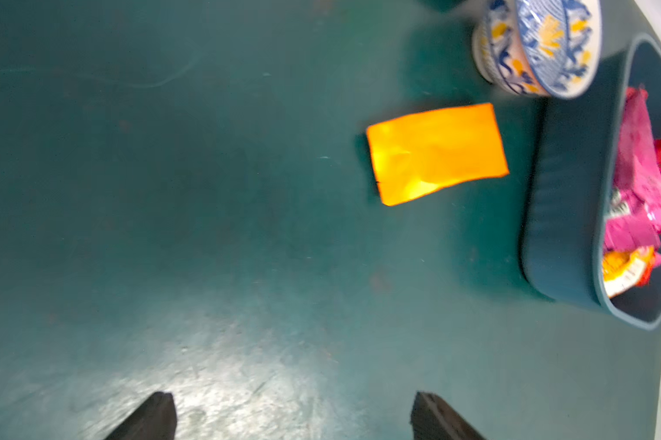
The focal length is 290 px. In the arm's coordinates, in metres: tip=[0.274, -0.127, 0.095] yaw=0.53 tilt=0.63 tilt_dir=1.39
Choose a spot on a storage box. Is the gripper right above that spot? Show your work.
Storage box: pixel (558, 197)
Going straight down, the gripper lands at: (234, 338)
Error right in the picture ~ 0.293 m
Error up in the picture ~ 0.093 m
Picture right, in the arm's axes = (cos(yaw), sin(yaw)) = (cos(0.53), sin(0.53)) = (0.863, 0.506)
Picture up, in the arm's axes = (-sin(yaw), cos(yaw)) = (-0.506, 0.863)
Move = error right * picture right + error up * picture up = 0.293 * (0.863, 0.506) + 0.093 * (-0.506, 0.863) = (0.206, 0.229) m
Goal = tip + move = (0.274, -0.127) + (0.206, 0.229) = (0.480, 0.102) m
Distance to move = sqrt(0.206**2 + 0.229**2) = 0.308 m
Lined up (within 0.02 m)? 0.308 >= 0.02, so no
